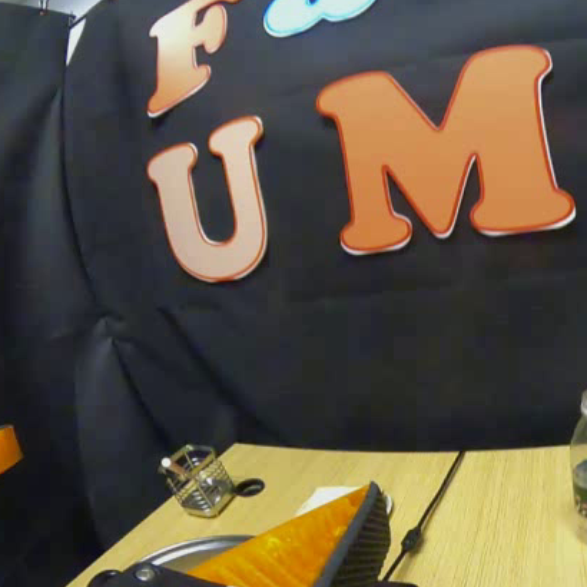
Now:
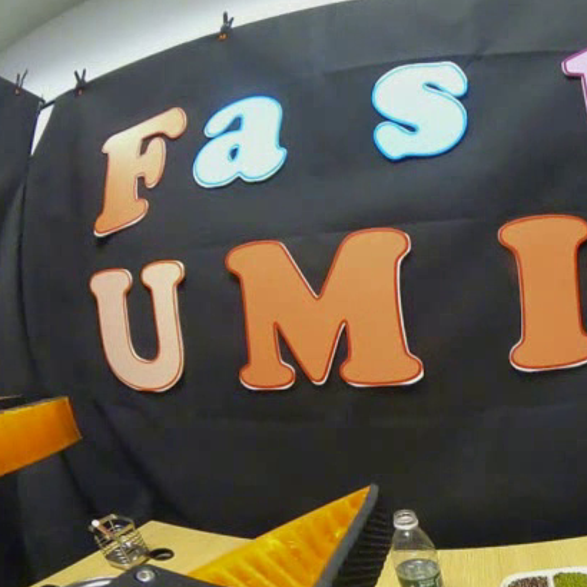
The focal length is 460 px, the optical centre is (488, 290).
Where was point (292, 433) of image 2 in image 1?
[411, 304]
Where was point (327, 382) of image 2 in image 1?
[453, 234]
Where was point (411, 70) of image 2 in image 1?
out of view
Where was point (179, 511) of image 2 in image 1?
[269, 428]
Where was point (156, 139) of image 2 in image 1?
[214, 7]
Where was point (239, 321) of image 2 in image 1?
[338, 171]
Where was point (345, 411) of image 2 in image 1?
[478, 270]
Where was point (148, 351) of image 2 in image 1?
[222, 231]
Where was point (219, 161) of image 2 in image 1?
[296, 8]
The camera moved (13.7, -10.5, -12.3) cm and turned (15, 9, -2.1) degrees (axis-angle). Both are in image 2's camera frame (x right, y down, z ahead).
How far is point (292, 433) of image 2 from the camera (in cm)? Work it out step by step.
In image 1: (411, 304)
Lens distortion: too large to triangulate
Depth by eye ≈ 76.9 cm
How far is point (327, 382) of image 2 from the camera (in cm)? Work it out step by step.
In image 1: (453, 234)
Lens distortion: too large to triangulate
Depth by eye ≈ 77.6 cm
